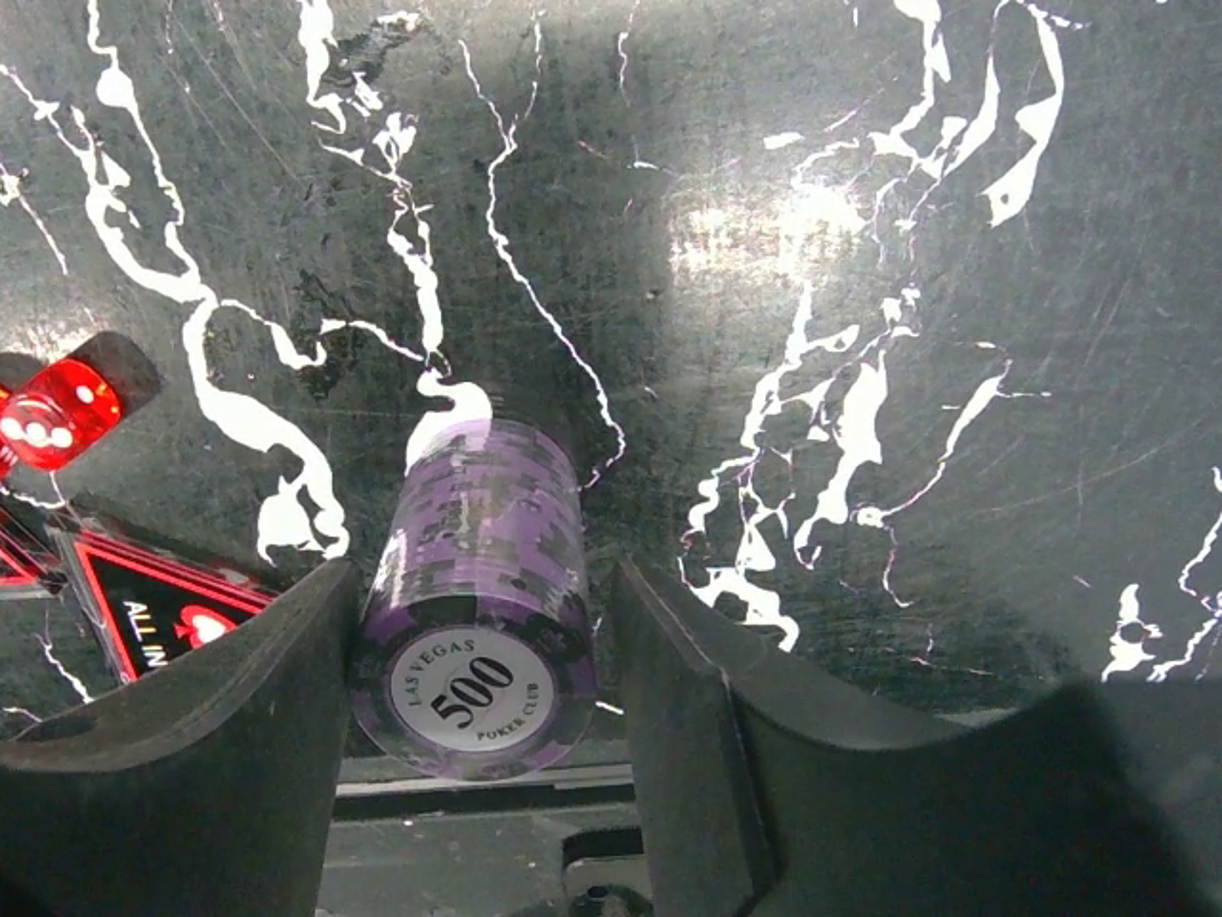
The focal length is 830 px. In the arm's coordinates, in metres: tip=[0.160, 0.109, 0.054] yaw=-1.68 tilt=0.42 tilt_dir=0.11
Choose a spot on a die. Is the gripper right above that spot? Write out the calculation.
Die: pixel (63, 409)
Where the gripper would land: (452, 564)
Error right in the image ≈ -0.084 m
Error up in the image ≈ 0.017 m
Image right, in the arm's axes = (cos(yaw), sin(yaw)) = (cos(-1.68), sin(-1.68)) = (-0.109, -0.994)
Image up, in the arm's axes = (-sin(yaw), cos(yaw)) = (0.994, -0.109)
Move = error right × image right + error up × image up = -0.084 × (-0.109, -0.994) + 0.017 × (0.994, -0.109) = (0.026, 0.082) m
New position = tip + move = (0.160, 0.109) + (0.026, 0.082) = (0.186, 0.191) m
Distance to move = √(0.026² + 0.082²) = 0.086 m
Lined up (within 0.02 m)? 0.086 ≥ 0.02, so no
